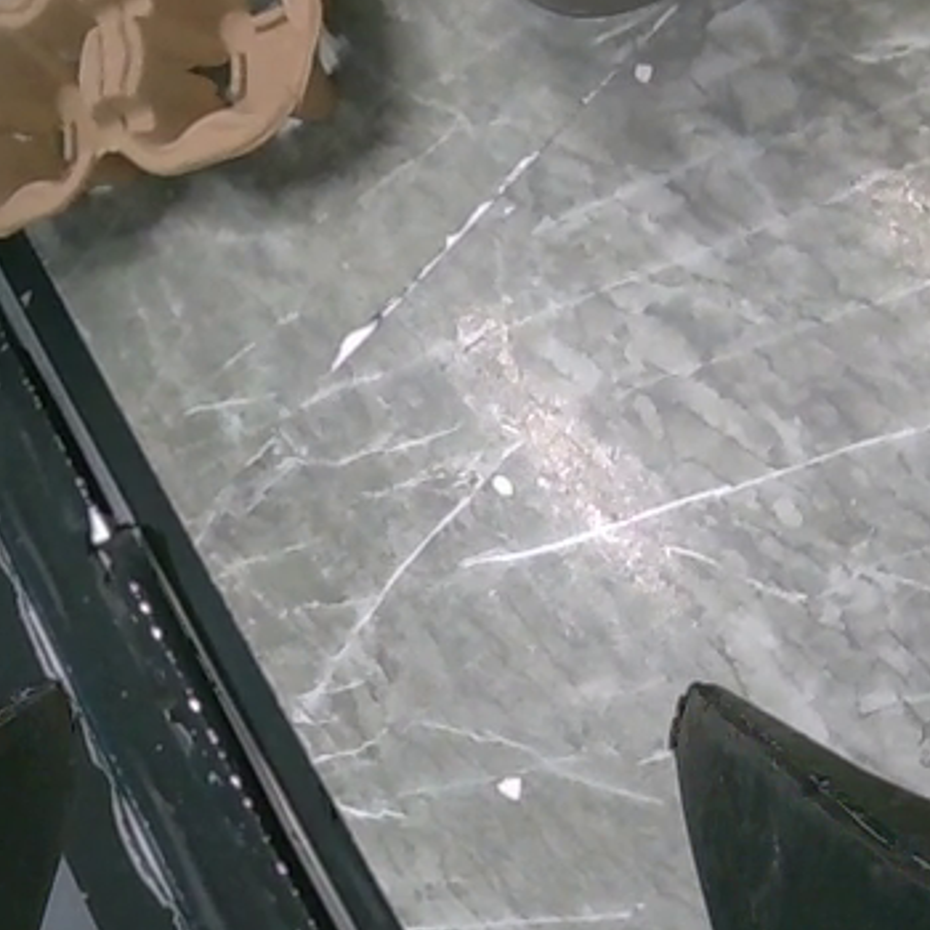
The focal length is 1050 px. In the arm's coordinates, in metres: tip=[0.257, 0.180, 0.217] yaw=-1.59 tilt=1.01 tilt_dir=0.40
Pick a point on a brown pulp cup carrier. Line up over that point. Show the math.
Brown pulp cup carrier: pixel (107, 41)
Where the gripper would land: (769, 647)
Offset right in the picture ≈ -0.248 m
Offset up in the picture ≈ 0.239 m
Picture right, in the arm's axes = (cos(yaw), sin(yaw)) = (cos(-1.59), sin(-1.59)) = (-0.019, -1.000)
Picture up, in the arm's axes = (-sin(yaw), cos(yaw)) = (1.000, -0.019)
Move = offset right * picture right + offset up * picture up = -0.248 * (-0.019, -1.000) + 0.239 * (1.000, -0.019) = (0.244, 0.243) m
New position = tip + move = (0.257, 0.180) + (0.244, 0.243) = (0.501, 0.423) m
Distance to move = sqrt(0.244^2 + 0.243^2) = 0.344 m
Lined up to begin with (within 0.02 m)? 0.344 >= 0.02, so no
